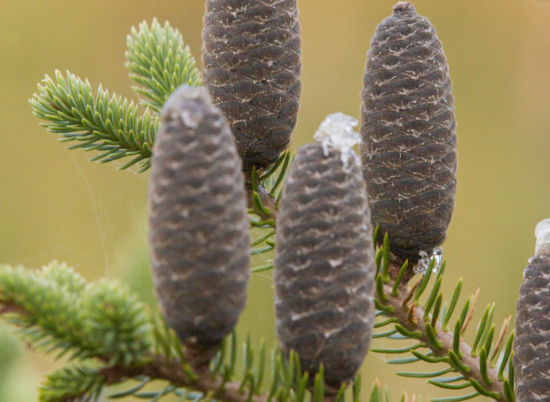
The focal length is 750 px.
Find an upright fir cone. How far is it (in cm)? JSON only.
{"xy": [199, 224], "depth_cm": 18.0}
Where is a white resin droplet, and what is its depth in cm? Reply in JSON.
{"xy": [339, 136], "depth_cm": 19.9}
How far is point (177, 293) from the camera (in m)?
0.18
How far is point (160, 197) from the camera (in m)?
0.18
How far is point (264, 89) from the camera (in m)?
0.25
